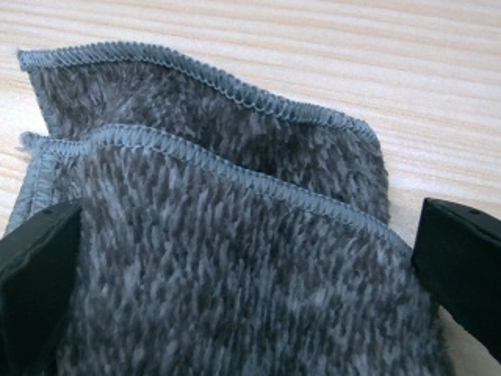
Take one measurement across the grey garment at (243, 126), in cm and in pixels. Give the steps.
Actual size ≈ 9.9 cm
Endpoints: (28, 71), (382, 162)
Size in pixels = √((382 - 28)² + (162 - 71)²) = 366 px
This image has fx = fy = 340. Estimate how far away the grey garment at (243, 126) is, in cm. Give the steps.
Depth = focal length · actual size / size in pixels = 340 · 9.9 / 366 = 9.2 cm
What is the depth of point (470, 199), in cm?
10.8
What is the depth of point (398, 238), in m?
0.081
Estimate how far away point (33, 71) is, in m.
0.093
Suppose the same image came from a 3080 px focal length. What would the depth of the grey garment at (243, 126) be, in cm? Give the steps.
Depth = focal length · actual size / size in pixels = 3080 · 9.9 / 366 = 83.3 cm
